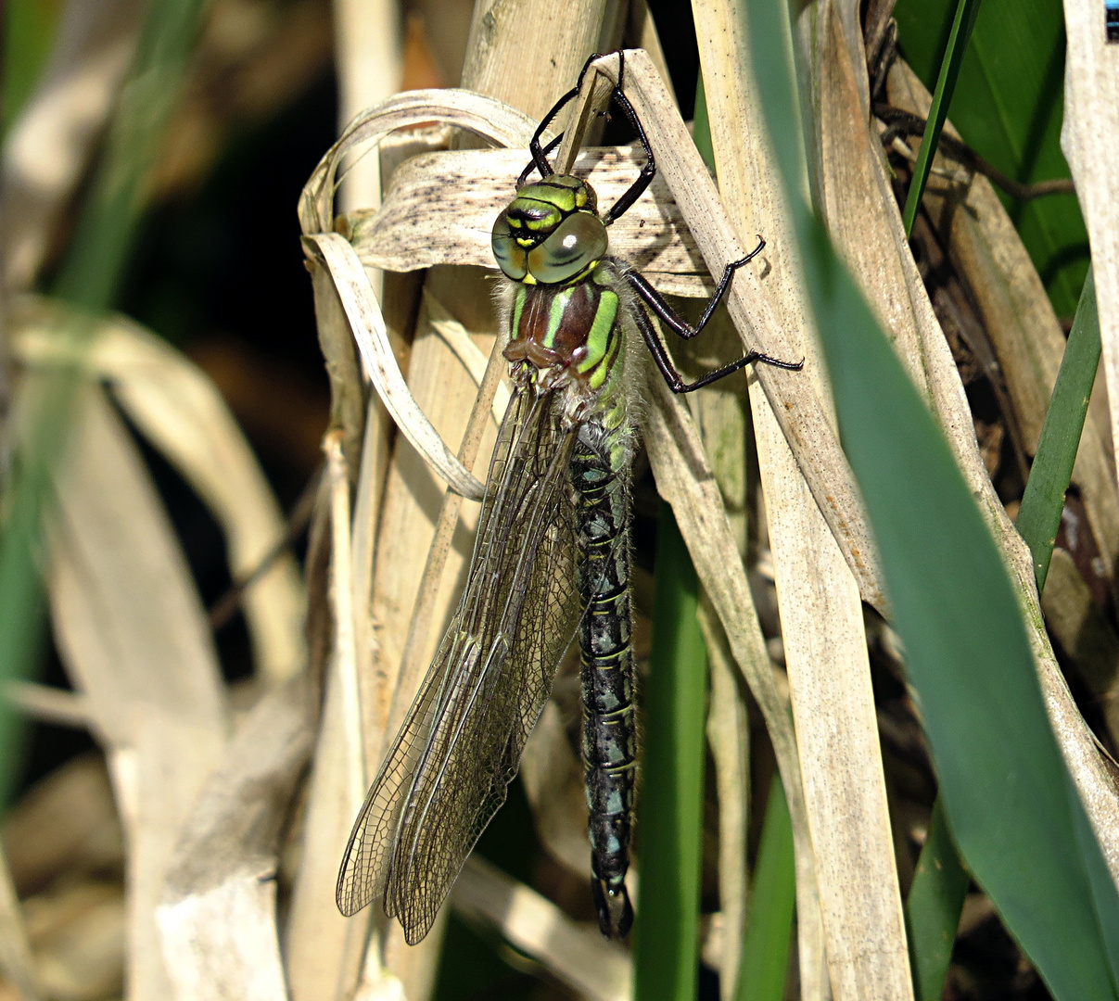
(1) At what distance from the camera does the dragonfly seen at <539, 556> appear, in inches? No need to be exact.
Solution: 5 inches.
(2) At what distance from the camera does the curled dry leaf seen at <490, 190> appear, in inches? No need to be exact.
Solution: 4 inches.
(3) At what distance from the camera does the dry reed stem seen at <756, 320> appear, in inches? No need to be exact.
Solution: 4 inches.
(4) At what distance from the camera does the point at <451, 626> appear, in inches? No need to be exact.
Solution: 4 inches.
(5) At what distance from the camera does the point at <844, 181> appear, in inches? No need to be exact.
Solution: 4 inches.
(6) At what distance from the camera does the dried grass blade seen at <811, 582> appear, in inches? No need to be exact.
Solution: 4 inches.
